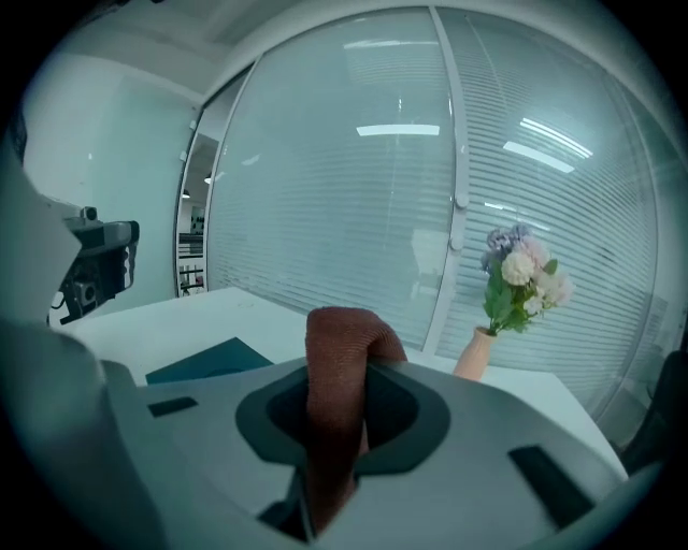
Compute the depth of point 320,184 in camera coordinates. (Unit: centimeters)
43.9 centimeters
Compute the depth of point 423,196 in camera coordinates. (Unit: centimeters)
34.1 centimeters
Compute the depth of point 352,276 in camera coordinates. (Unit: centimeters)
43.7 centimeters
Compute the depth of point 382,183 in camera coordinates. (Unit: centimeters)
37.4 centimeters
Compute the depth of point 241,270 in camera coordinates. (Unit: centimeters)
62.1 centimeters
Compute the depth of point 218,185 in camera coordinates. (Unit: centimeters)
65.3 centimeters
